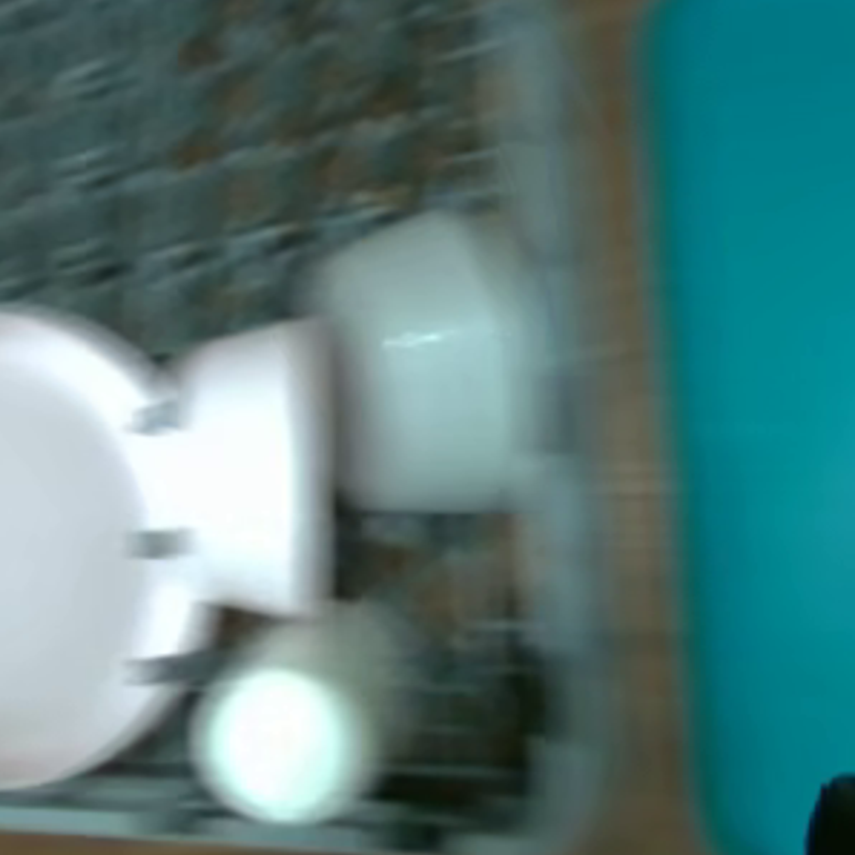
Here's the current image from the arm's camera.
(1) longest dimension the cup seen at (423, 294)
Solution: 10.3 centimetres
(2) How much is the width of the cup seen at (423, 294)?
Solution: 6.7 centimetres
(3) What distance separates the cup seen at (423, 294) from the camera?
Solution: 31.9 centimetres
